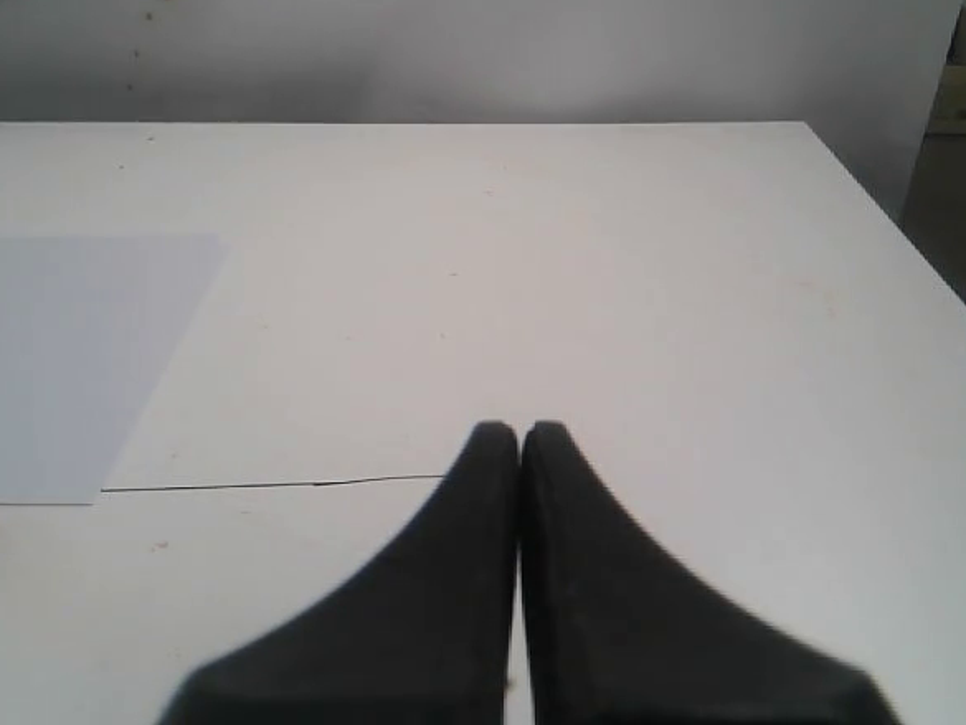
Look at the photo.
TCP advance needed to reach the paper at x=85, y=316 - 31 centimetres
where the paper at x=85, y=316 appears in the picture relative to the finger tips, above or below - above
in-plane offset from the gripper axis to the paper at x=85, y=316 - left by 23 centimetres / down by 9 centimetres
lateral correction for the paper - left
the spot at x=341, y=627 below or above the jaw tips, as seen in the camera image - below
